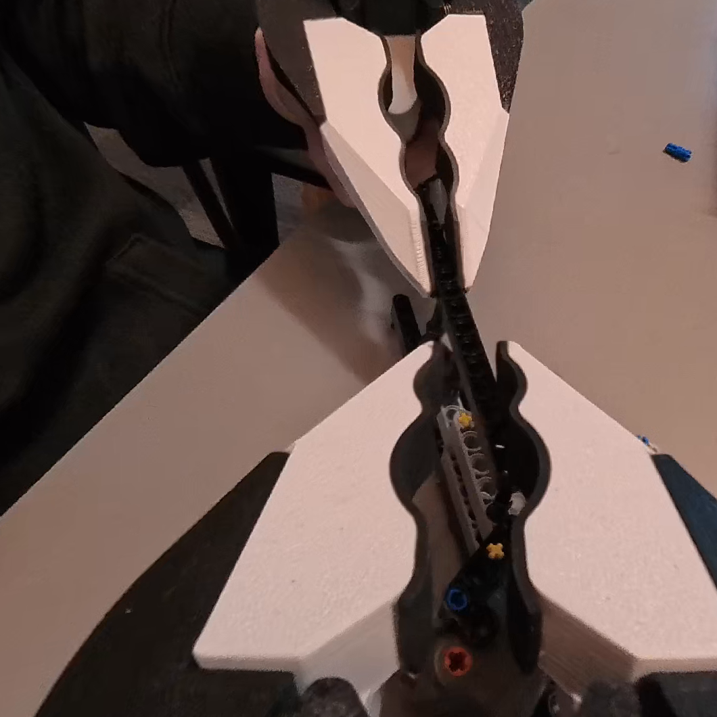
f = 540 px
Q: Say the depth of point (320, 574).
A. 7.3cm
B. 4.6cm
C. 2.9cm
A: A.
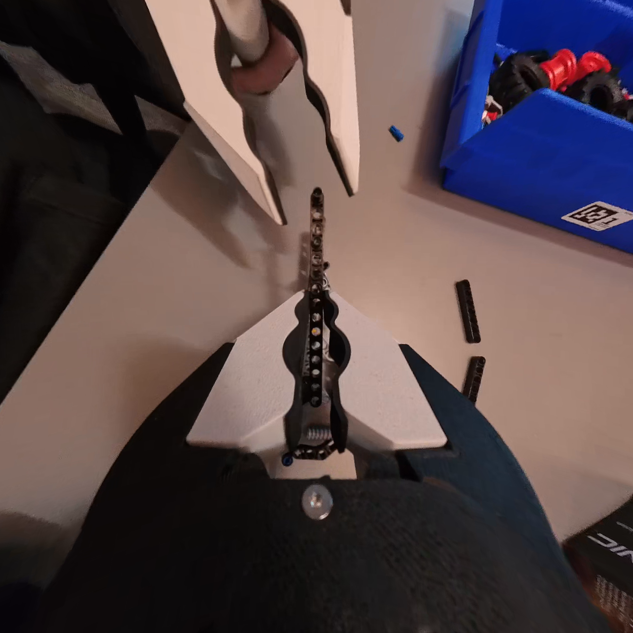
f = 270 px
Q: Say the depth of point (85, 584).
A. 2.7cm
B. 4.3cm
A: B.
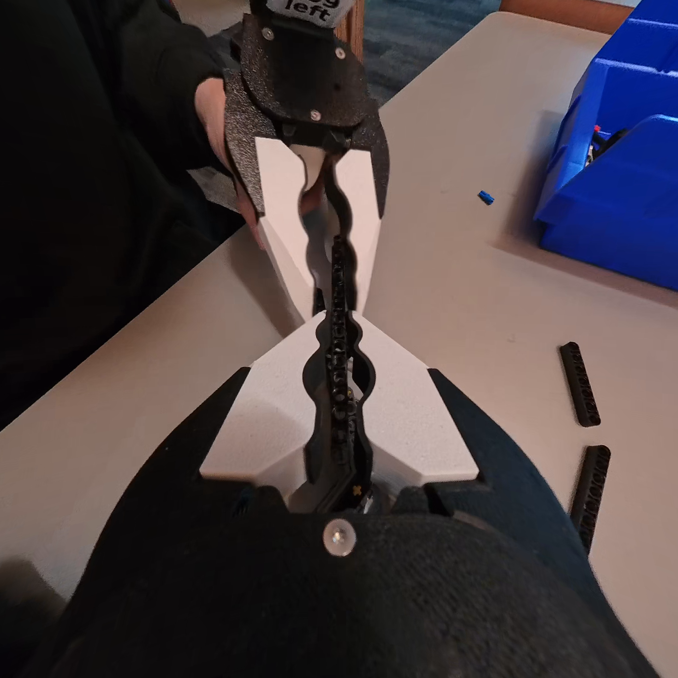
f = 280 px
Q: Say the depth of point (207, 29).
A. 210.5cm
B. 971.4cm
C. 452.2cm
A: A.
